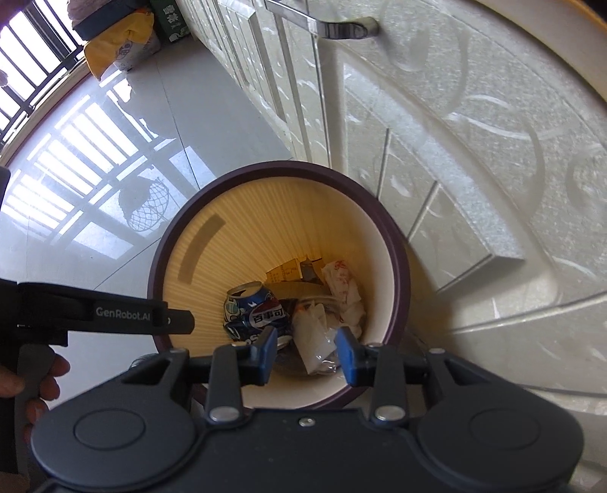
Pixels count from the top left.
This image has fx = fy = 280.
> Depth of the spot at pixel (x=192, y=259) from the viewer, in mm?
306 mm
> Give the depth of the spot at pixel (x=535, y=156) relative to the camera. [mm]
71 mm
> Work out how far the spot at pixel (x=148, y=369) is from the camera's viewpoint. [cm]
7.5 cm
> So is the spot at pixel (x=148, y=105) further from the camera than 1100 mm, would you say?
no
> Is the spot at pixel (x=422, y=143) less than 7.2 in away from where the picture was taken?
yes
